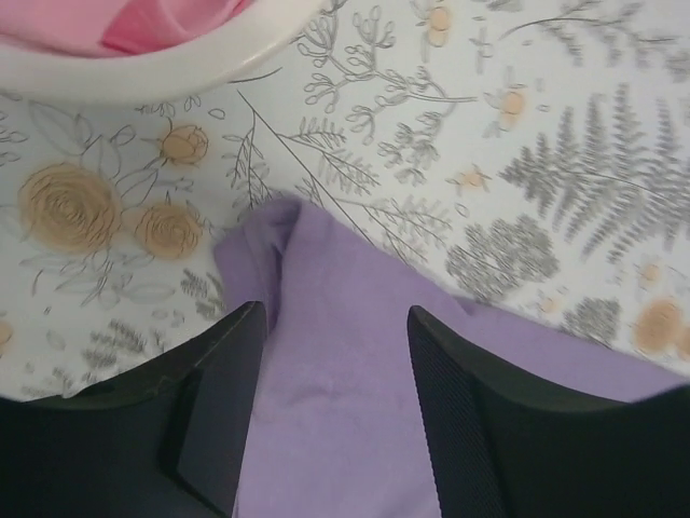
depth at the lavender fabric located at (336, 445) = 10 inches.
